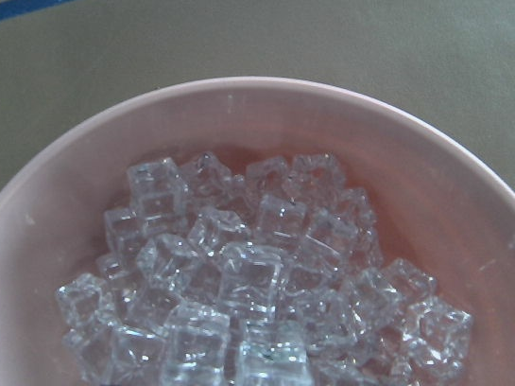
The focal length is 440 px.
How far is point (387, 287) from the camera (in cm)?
18.0
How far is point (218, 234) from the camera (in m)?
0.19
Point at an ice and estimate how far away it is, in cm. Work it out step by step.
Location: (197, 326)
Endpoints: (167, 343), (226, 348)
Span in pixels = √((226 - 167)² + (348 - 343)²) = 59 px
Real span ≈ 2.4 cm
Depth = focal length × real span / span in pixels = 440 × 2.4 / 59 = 17.9 cm
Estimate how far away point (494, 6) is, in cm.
22.3
